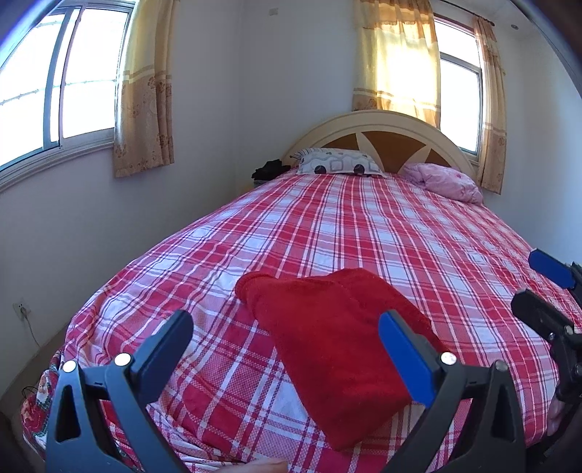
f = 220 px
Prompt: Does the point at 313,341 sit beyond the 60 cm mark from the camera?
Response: nope

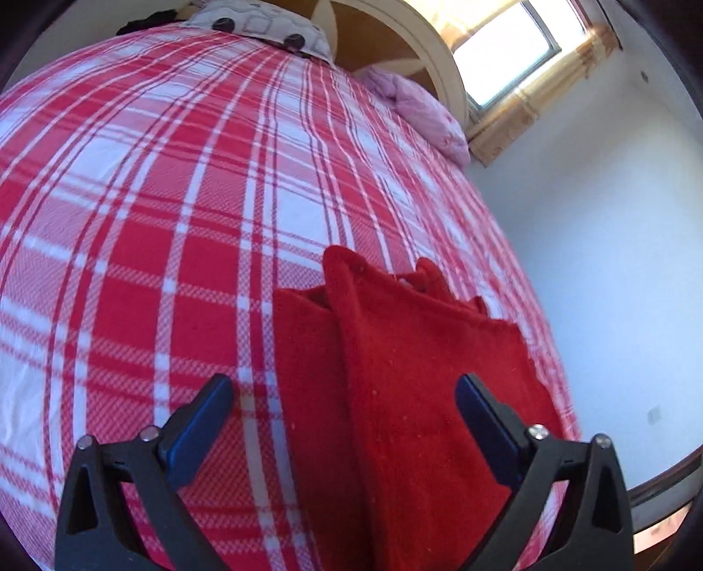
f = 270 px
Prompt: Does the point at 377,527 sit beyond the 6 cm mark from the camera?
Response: yep

